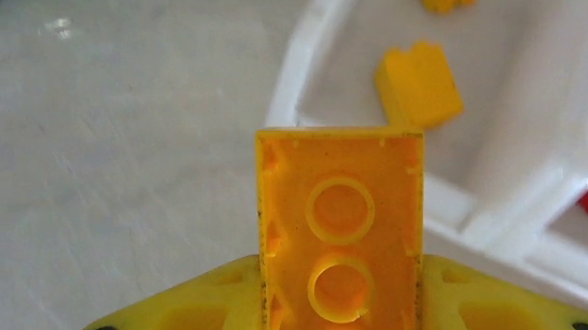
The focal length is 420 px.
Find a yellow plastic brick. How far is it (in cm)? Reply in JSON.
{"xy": [338, 189], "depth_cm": 8.0}
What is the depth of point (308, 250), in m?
0.081
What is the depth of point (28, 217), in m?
0.216
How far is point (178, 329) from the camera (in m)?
0.070
